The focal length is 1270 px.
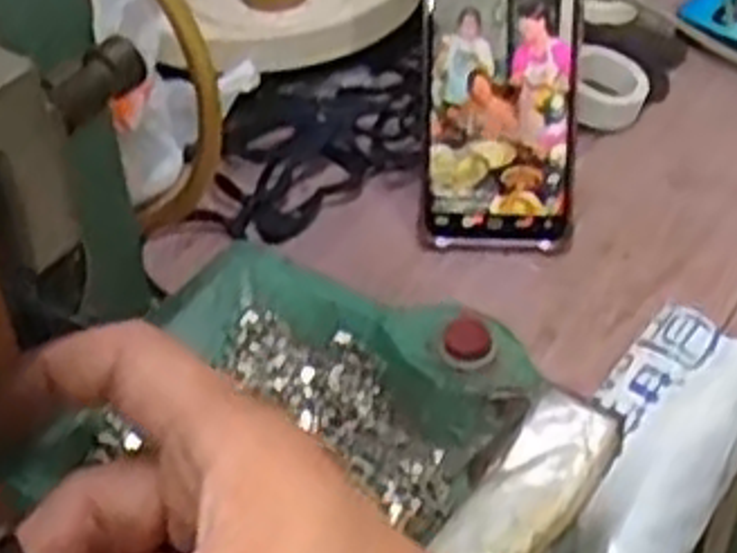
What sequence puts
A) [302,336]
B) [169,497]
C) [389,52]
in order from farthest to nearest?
1. [389,52]
2. [302,336]
3. [169,497]

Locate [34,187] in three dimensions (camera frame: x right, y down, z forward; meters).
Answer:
(-0.065, -0.017, 0.252)

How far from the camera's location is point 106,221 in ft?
1.648

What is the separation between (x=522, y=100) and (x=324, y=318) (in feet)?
0.564

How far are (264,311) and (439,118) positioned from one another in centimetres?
15.6

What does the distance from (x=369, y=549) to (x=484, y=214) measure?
404 mm

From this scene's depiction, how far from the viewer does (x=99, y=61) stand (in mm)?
269

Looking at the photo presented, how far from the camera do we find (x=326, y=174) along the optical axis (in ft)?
2.356

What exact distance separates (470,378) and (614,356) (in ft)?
0.499

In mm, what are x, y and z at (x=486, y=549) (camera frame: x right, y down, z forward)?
(42, 97, 455)

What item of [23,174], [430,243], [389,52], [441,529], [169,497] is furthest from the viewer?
[389,52]

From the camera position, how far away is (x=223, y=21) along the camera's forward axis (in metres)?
0.725

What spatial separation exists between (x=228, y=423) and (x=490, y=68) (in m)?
0.390

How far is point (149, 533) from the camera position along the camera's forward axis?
0.295 meters

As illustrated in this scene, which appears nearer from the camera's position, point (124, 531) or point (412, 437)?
point (124, 531)

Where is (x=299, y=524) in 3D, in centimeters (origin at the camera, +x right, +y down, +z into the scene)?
(-1.4, 5.1, 26.5)

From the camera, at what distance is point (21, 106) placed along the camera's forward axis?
0.241 m

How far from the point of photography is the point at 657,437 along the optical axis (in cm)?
57.1

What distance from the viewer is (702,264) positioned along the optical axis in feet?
2.194

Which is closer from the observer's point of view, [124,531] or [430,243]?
[124,531]

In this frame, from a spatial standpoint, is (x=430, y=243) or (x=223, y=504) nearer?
(x=223, y=504)

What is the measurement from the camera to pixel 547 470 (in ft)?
1.563

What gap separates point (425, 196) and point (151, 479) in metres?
0.384
